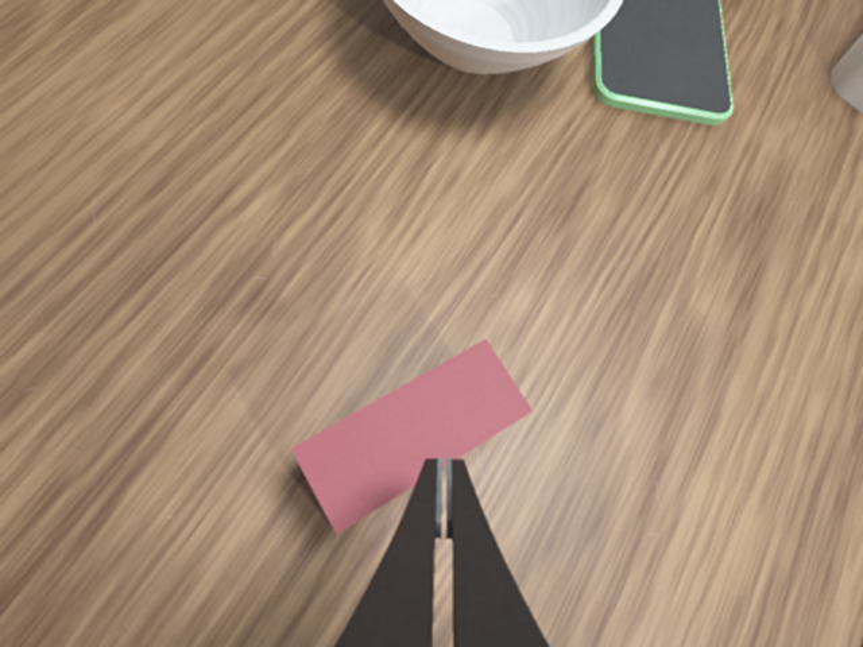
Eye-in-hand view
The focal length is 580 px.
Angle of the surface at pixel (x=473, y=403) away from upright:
90°
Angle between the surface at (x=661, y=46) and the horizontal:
0°
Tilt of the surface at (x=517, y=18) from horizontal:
47°
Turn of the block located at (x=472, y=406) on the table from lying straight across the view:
32°
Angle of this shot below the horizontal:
68°
